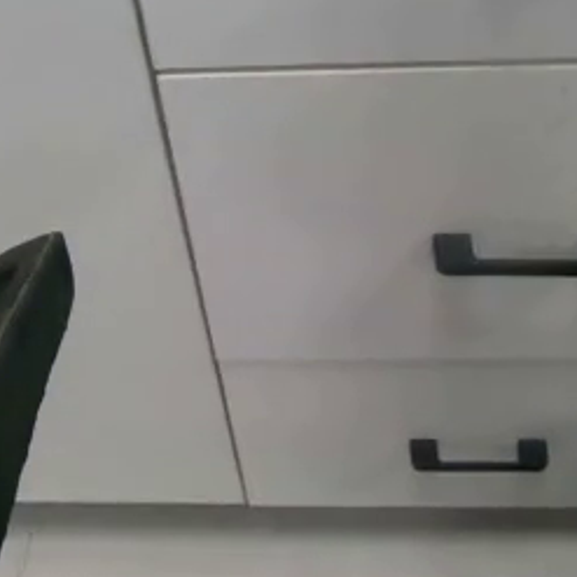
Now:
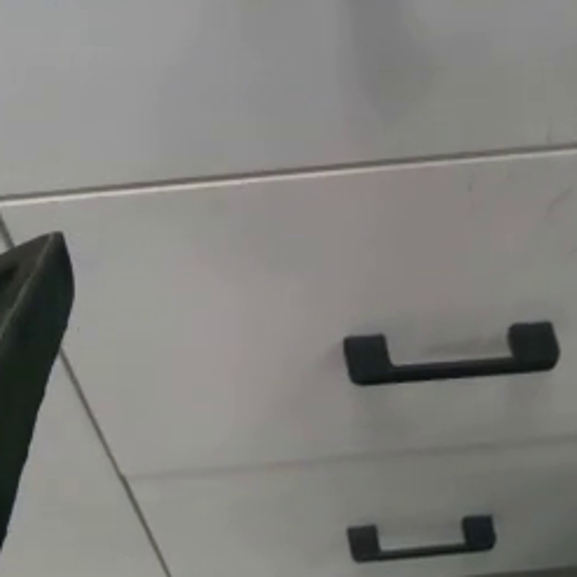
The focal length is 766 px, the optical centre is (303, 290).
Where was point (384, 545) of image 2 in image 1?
[443, 457]
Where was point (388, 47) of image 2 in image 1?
out of view
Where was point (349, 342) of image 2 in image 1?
[437, 238]
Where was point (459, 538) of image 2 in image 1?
[514, 457]
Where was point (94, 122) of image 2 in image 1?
[250, 5]
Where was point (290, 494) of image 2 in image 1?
[364, 396]
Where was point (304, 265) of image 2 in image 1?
[408, 158]
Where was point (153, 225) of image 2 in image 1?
[283, 107]
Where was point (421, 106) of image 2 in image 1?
[528, 10]
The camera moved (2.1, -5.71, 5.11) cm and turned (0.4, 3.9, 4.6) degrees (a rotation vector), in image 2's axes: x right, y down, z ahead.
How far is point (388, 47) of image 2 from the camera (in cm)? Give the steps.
In image 1: out of view, so can't triangulate
Depth by eye ≈ 26.8 cm
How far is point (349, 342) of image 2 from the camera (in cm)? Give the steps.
In image 1: (437, 238)
Lens distortion: small
Corrected for the turn = (437, 238) rotated by (-0.4, -3.9, -4.6) degrees = (379, 235)
Parallax in y = 235 - 342 = -107 px
Pixels from centre = 235 - 290 = -55 px
Depth = (focal length × move down - pixels from centre × move ahead) / parallax = (766 × (-5.71) - (-55) × 5.11) / (-107) = (-4373.86 - (-281.05)) / (-107) = -4092.81 / (-107) = 38.3 cm
